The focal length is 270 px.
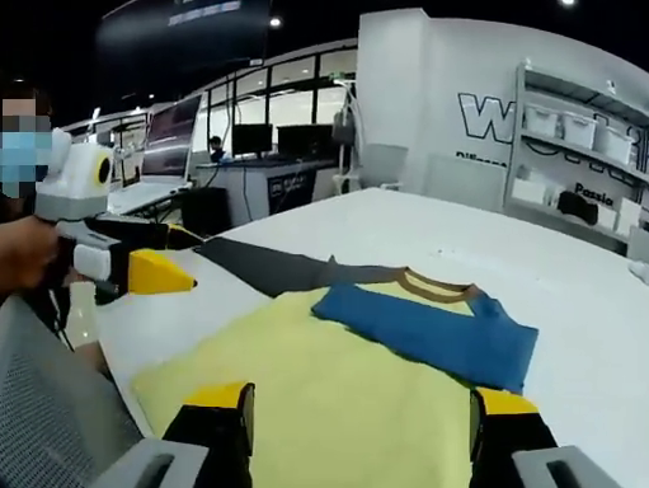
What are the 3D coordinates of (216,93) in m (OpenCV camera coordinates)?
(-2.420, -3.310, 4.872)

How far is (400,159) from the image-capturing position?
7.323 ft

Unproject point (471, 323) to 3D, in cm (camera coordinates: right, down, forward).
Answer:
(19.5, 10.4, 30.7)

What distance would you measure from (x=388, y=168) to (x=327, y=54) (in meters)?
2.383

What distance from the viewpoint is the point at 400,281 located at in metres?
0.420

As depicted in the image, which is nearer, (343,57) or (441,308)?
(441,308)

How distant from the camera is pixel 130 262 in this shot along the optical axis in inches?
6.17

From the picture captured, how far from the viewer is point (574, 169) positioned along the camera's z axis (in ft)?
5.330

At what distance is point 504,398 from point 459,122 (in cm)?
280.1

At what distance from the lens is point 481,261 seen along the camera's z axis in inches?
19.83

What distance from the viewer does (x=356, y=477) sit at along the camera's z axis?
5.71 inches

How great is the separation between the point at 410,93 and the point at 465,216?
1.973m

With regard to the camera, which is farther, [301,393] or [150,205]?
[150,205]

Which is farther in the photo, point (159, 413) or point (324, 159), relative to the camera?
point (324, 159)

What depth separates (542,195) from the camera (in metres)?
1.507

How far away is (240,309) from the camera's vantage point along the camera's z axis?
360mm

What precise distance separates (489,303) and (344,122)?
257.0 centimetres
